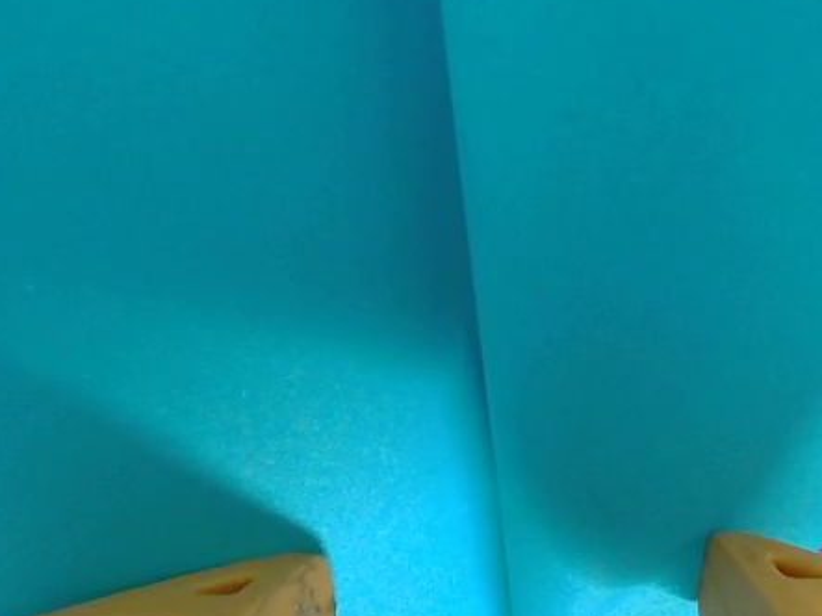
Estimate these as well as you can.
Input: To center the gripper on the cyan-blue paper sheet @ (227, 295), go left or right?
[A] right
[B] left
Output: B
